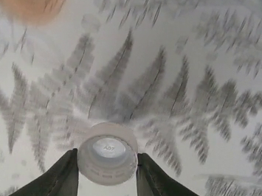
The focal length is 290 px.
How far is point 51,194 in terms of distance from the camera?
0.278ft

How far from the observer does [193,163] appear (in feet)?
0.592

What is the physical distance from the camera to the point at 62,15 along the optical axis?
146 millimetres

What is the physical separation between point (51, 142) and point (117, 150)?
66 millimetres

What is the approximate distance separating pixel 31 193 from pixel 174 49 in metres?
0.100

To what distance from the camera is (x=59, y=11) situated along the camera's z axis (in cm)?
14.5

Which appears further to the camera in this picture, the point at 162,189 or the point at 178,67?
the point at 178,67

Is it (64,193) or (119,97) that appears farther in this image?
(119,97)

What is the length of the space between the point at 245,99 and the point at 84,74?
0.088m

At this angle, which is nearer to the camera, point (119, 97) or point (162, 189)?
point (162, 189)

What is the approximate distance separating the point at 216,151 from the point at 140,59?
7.3 centimetres

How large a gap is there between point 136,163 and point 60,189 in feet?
0.163

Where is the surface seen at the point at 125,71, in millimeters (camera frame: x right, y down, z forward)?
(-3, -14, 157)

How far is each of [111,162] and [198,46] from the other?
7.2cm

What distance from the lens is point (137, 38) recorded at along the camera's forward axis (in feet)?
0.490

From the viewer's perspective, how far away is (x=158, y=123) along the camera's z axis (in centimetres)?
17.0

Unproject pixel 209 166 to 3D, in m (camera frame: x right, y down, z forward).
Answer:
(0.048, 0.043, 0.181)

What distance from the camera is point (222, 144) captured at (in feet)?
0.569

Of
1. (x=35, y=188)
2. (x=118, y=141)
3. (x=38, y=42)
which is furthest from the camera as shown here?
(x=38, y=42)

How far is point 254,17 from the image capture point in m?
0.143

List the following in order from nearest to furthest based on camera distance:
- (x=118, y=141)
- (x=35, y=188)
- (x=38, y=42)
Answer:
(x=35, y=188) < (x=118, y=141) < (x=38, y=42)

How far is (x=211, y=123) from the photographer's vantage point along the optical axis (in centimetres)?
16.8

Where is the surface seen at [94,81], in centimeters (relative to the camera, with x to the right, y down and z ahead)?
(-2.0, -0.9, 16.0)
